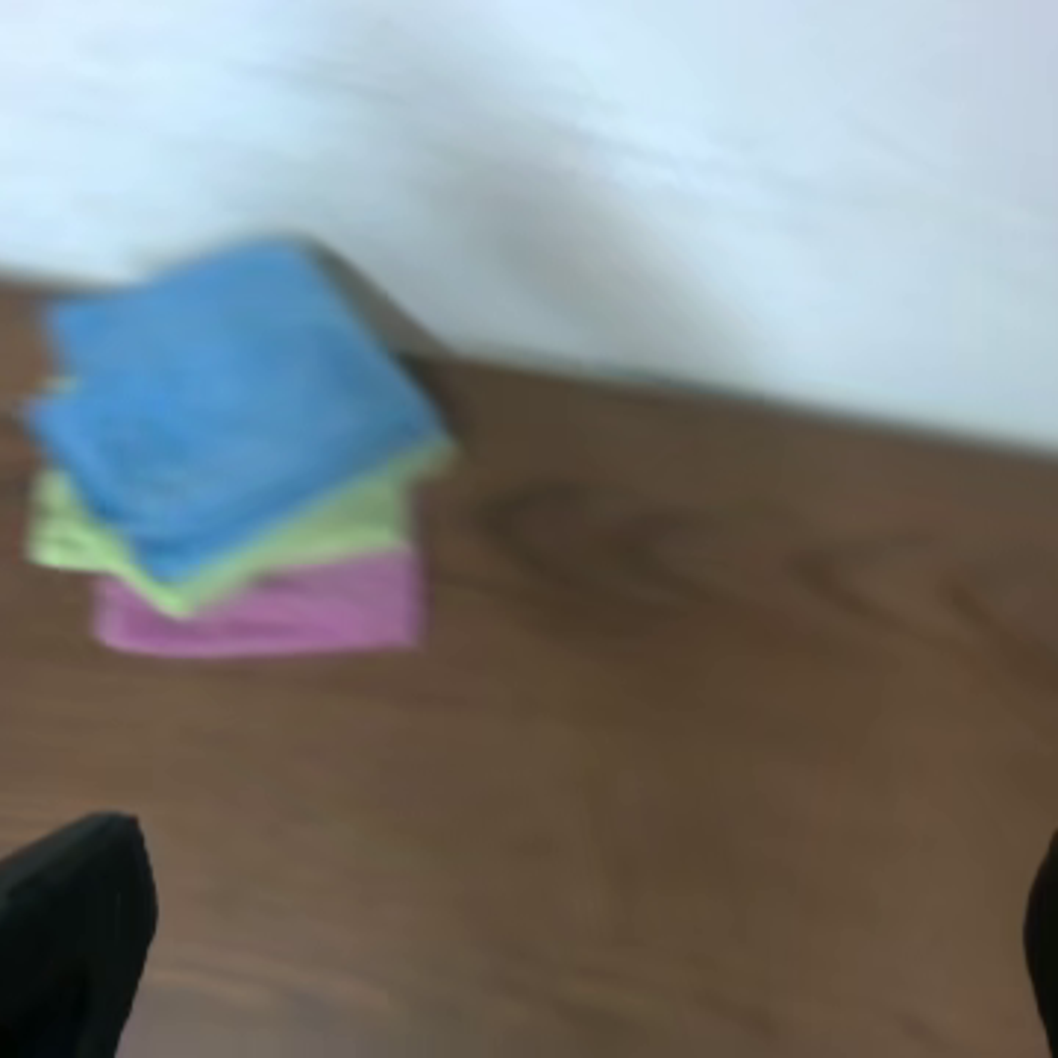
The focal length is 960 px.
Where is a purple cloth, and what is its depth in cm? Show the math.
Position in the image: (330, 606)
Endpoints: (95, 626), (420, 597)
Span in pixels = sqrt((420 - 95)^2 + (626 - 597)^2) = 326 px
Real span: about 16.2 cm
Depth = focal length * real span / span in pixels = 960 * 16.2 / 326 = 47.7 cm
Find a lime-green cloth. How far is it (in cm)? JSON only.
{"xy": [351, 524], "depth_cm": 48.6}
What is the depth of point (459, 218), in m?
0.535
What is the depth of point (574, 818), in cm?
49.3
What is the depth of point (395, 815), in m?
0.479
